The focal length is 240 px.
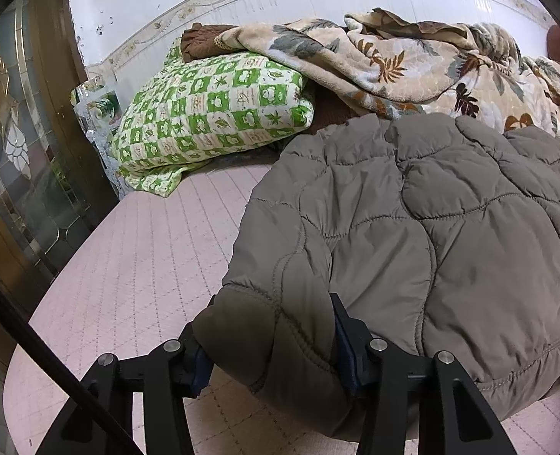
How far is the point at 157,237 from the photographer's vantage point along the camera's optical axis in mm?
355

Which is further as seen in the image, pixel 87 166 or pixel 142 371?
pixel 87 166

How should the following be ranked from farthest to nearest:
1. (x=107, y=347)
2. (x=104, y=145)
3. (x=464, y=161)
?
(x=104, y=145) → (x=107, y=347) → (x=464, y=161)

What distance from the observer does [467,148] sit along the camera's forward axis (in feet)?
0.520

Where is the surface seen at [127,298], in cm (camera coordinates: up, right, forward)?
(-9.2, -20.1, 25.5)

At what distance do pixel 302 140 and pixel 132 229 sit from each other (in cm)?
36.4

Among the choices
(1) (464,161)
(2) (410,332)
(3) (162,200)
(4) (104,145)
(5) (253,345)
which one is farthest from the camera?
(4) (104,145)

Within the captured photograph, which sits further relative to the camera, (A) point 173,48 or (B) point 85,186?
(B) point 85,186

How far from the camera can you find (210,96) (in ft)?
1.147

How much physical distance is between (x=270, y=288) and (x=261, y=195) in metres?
0.096

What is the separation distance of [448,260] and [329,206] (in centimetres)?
9.1

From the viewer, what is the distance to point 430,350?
9.4 centimetres

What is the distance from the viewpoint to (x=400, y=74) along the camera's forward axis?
0.335m

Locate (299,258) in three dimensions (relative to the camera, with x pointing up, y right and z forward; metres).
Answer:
(-0.015, 0.009, 0.115)

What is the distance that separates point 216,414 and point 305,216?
167mm

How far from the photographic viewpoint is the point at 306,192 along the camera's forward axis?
177mm

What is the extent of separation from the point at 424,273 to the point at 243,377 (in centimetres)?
11.0

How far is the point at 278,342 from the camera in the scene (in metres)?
0.082

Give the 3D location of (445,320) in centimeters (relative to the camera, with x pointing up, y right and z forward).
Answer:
(-4.9, 9.0, 9.8)

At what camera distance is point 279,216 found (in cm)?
15.2

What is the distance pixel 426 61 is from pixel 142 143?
61.9 centimetres

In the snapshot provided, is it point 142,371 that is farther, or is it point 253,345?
point 253,345

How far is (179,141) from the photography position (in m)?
0.410
